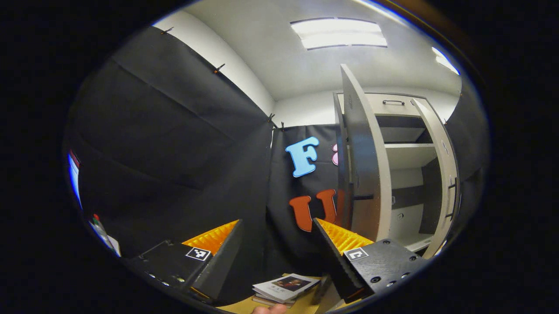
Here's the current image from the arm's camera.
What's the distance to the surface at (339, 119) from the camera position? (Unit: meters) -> 0.435m
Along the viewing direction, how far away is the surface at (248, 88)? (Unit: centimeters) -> 128.7cm
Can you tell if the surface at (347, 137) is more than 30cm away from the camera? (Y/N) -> Y
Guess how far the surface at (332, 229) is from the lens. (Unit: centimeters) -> 11.1cm
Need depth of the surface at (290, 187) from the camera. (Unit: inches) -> 33.6in
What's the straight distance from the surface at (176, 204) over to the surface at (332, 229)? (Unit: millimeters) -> 511mm
